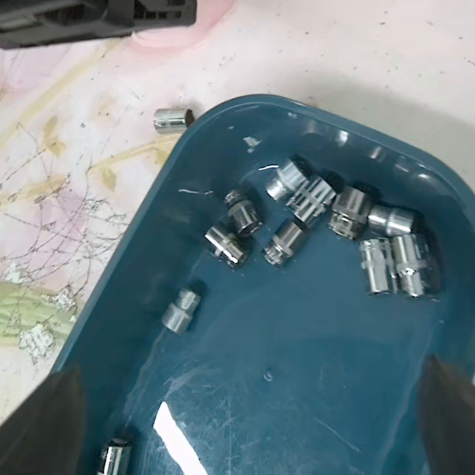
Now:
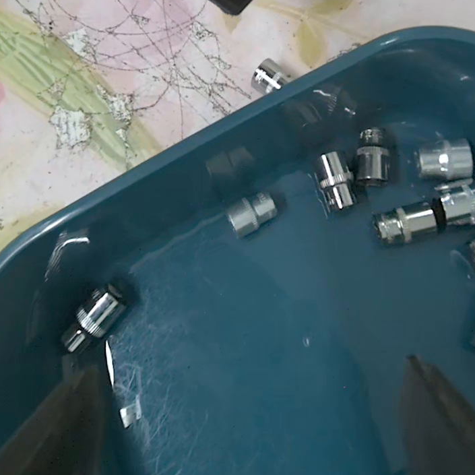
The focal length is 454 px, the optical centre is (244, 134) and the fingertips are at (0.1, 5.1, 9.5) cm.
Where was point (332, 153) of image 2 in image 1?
[211, 229]
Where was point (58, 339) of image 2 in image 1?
out of view
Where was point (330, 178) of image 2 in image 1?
[219, 246]
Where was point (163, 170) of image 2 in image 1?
[93, 318]
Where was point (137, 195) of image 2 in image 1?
[87, 350]
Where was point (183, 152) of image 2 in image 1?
[98, 295]
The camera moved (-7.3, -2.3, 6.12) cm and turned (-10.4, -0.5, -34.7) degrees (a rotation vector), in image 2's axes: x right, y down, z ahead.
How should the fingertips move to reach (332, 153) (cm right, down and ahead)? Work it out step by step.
Match in image 1: (211, 229)
Lens distortion: small
With the camera's turn undone = (211, 229) rotated by (10.4, 0.5, 34.7) degrees = (192, 116)
Shift in x = 192 - 332 = -140 px
Pixels from centre = 192 - 244 = -52 px
Depth = (focal length * move right - pixels from centre * move ahead) / shift = (454 * (-7.3) - (-52) * 6.12) / (-140) = (-3314.2 - (-318.24)) / (-140) = -2995.96 / (-140) = 21.4 cm
Right of the camera = (x - centre x) * depth / focal length = (332 - 244) * 21.4 / 454 = 4.1 cm
Down from the camera = (y - centre y) * depth / focal length = (153 - 134) * 21.4 / 454 = 0.9 cm
From the fingertips = (right, down, depth) - fingertips = (4.1, 0.9, 21.4) - (0.1, 5.1, 9.5) = (4.0, -4.2, 11.9) cm
Between the fingers? no
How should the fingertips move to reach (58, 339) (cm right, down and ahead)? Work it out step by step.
Match in image 1: out of view, so can't triangulate
Estimated depth ≈ 21.2 cm
Right of the camera ≈ -8.7 cm
Down from the camera ≈ 9.0 cm
From the fingertips = (right, down, depth) - fingertips = (-8.7, 9.0, 21.2) - (0.1, 5.1, 9.5) = (-8.8, 3.9, 11.7) cm
Between the fingers? no
